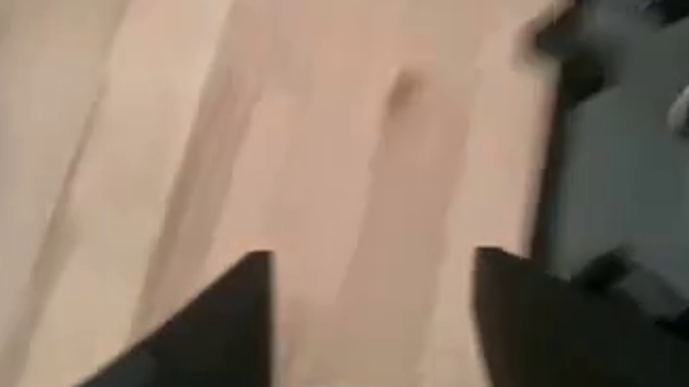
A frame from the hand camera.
depth at the point at (328, 159):
357 millimetres.
the point at (241, 225) observed depth:
335 millimetres.
the point at (472, 70) z-depth:
397 millimetres.
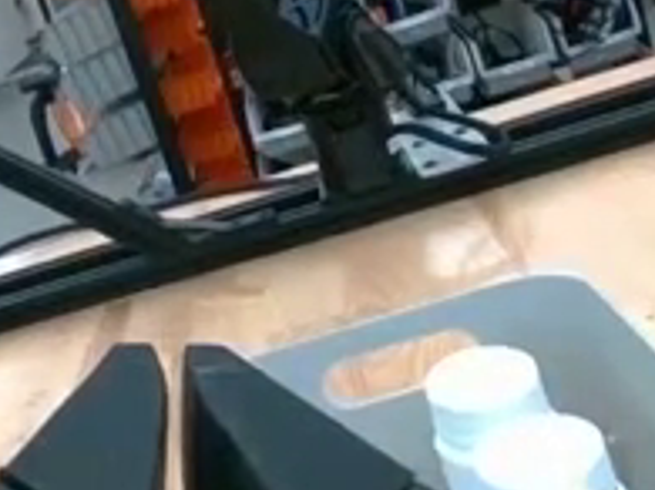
depth at the point at (502, 270):
639 millimetres.
the point at (95, 25) observed depth:
2698 millimetres.
the point at (371, 276) z-depth:
680 millimetres.
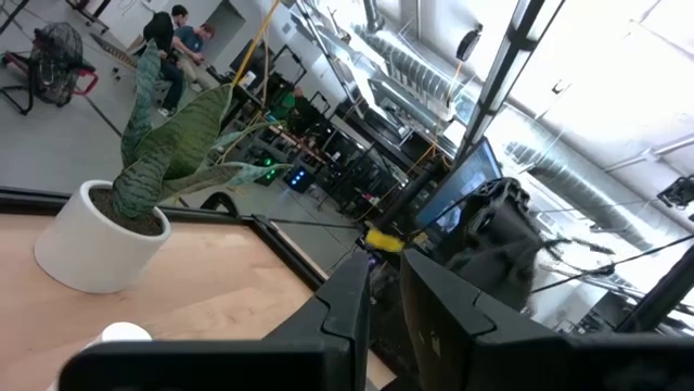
depth at the point at (158, 319):
379 millimetres.
the point at (383, 84) observed depth:
4572 millimetres.
the point at (355, 174) z-depth:
4608 millimetres.
